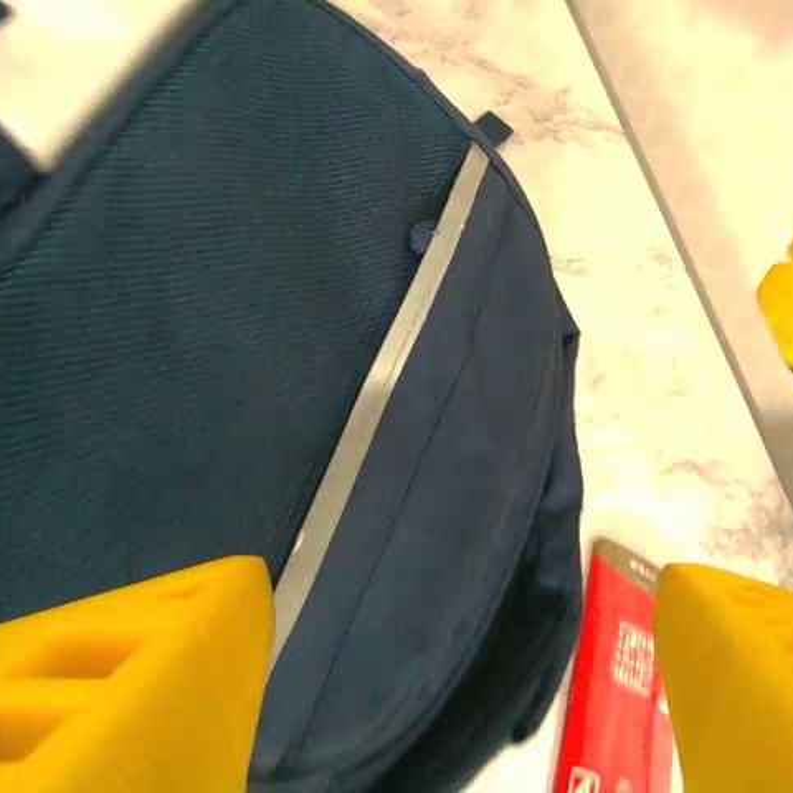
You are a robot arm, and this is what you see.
would 2.9 inches of forward travel leave the gripper short of the red booklet located at column 613, row 686
True or false?
true
sideways offset the red booklet located at column 613, row 686 vs gripper
Measure in inches.
Close to 3.2 inches right.
